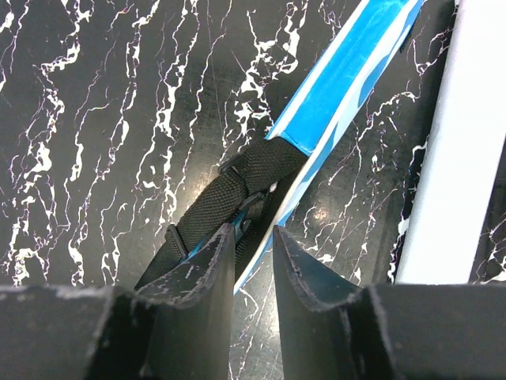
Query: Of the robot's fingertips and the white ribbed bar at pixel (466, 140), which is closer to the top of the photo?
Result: The white ribbed bar at pixel (466, 140) is nearer the top of the photo than the robot's fingertips.
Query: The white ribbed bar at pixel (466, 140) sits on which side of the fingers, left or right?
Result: Right, no doubt.
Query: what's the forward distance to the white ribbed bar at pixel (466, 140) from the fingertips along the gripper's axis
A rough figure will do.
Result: Looks like 14 centimeters.
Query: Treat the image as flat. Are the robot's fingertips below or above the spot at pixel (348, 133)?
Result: The robot's fingertips appear below the spot at pixel (348, 133) in the image.
